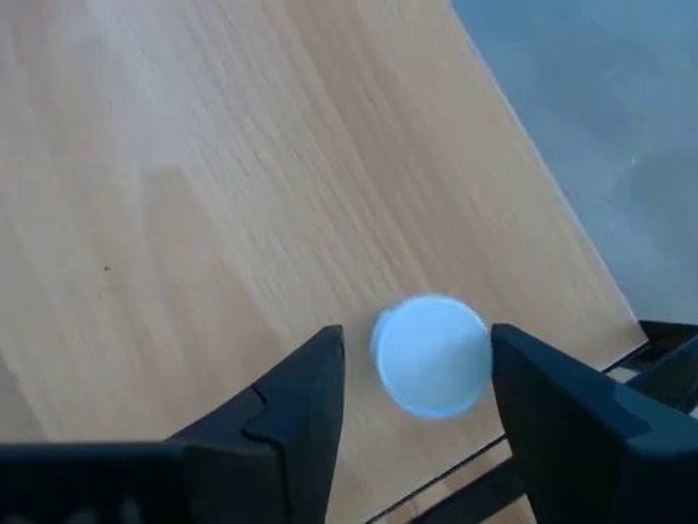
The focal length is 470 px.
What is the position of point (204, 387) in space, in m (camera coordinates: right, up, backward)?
(-0.048, -0.042, -0.162)

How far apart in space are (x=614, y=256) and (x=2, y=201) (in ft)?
4.108

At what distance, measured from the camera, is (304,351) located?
9.0 cm

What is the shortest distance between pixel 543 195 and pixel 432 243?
0.147 feet

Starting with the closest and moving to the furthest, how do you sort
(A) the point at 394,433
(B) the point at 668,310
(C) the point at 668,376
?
(C) the point at 668,376 < (A) the point at 394,433 < (B) the point at 668,310

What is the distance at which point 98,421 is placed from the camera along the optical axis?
160 mm

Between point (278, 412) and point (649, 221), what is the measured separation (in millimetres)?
1339

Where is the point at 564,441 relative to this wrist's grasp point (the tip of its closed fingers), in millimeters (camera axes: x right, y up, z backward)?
(15, -9, 37)

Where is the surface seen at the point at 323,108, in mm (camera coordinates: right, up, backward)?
(-9, 55, -169)

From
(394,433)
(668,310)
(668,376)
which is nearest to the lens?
(668,376)

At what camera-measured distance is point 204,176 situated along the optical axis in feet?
0.546

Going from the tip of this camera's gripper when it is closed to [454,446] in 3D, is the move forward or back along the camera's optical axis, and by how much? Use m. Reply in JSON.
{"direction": "forward", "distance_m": 0.053}

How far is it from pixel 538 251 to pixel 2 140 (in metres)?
0.190

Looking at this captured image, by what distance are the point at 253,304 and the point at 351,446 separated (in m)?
0.058

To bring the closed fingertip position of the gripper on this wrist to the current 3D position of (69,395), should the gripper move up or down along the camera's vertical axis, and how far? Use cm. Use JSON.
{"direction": "down", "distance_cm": 2.5}

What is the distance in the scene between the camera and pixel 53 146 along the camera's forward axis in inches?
6.58

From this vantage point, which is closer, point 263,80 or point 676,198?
point 263,80

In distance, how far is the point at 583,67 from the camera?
1.177 m

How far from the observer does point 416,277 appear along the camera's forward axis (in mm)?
165

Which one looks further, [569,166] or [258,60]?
[569,166]

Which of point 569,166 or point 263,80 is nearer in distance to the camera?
point 263,80

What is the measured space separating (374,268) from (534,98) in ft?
3.875

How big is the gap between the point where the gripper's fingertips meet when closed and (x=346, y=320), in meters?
0.058

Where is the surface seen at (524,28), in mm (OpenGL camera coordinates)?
(453, 603, -1182)

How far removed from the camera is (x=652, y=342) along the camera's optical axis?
0.521 feet

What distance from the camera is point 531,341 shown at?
0.093m

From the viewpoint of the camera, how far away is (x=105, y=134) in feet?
0.549
